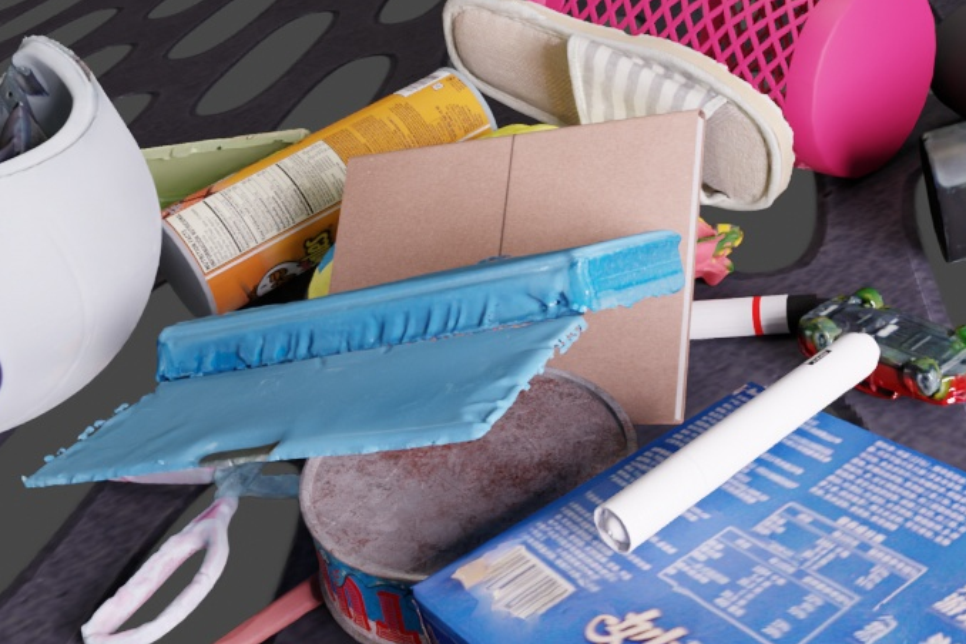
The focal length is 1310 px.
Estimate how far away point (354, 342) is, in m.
0.510
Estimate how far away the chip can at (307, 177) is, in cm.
82.9
